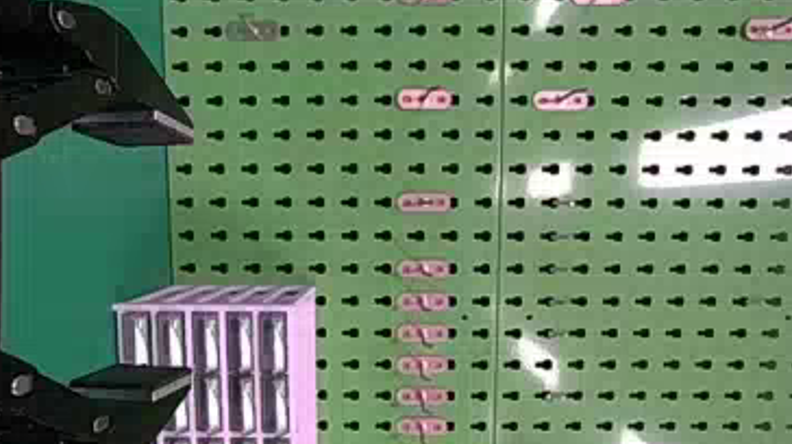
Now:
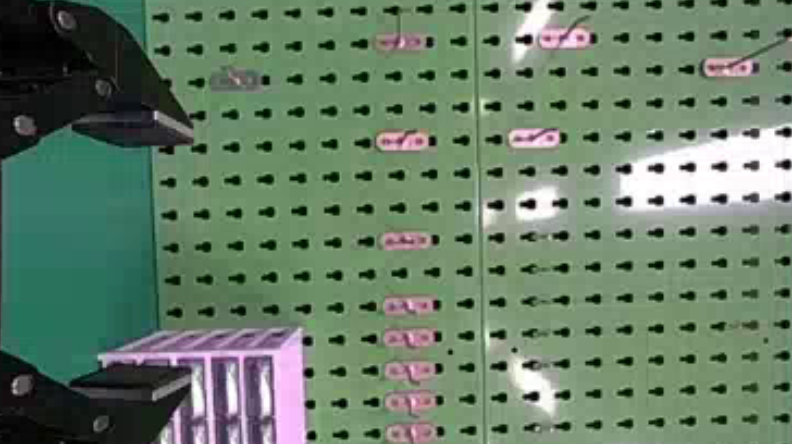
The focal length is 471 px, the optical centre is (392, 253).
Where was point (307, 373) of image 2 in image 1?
[320, 332]
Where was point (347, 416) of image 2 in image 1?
[358, 377]
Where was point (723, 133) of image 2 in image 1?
[761, 101]
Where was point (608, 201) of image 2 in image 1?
[634, 168]
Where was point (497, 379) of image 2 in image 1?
[510, 346]
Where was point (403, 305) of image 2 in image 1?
[419, 268]
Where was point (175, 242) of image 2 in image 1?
[189, 196]
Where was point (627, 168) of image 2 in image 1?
[656, 135]
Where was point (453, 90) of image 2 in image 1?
[479, 46]
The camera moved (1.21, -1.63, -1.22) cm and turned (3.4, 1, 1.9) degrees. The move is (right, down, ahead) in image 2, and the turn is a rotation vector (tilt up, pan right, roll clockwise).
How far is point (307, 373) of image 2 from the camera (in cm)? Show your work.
In image 1: (320, 332)
Lens distortion: small
With the camera's turn undone = (320, 332) rotated by (-3.4, -1, -1.9) degrees = (314, 364)
Disparity in y = 364 − 373 = -9 px, too small to triangulate
Depth by eye ≈ 74.8 cm
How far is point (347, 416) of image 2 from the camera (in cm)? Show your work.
In image 1: (358, 377)
Lens distortion: small
With the camera's turn undone = (358, 377) rotated by (-3.4, -1, -1.9) degrees = (354, 409)
Disparity in x = 354 − 347 = 7 px, too small to triangulate
Depth by eye ≈ 73.3 cm
